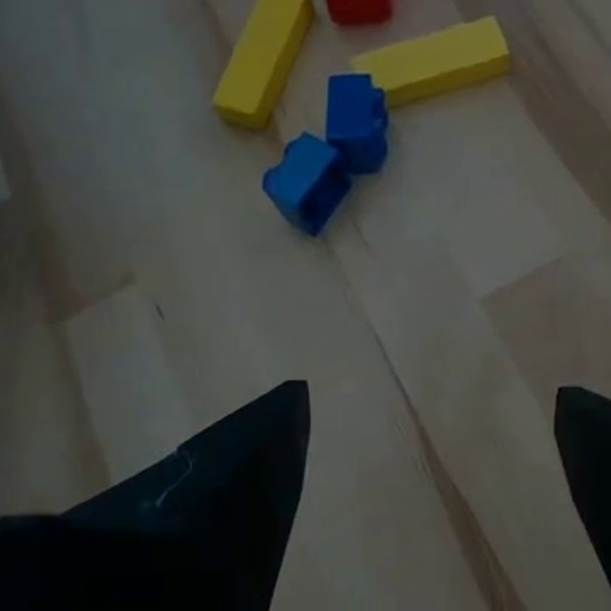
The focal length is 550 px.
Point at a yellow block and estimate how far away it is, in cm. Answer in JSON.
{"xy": [274, 33], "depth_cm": 27.3}
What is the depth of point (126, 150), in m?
0.285
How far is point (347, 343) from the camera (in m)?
0.244
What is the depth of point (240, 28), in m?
0.295
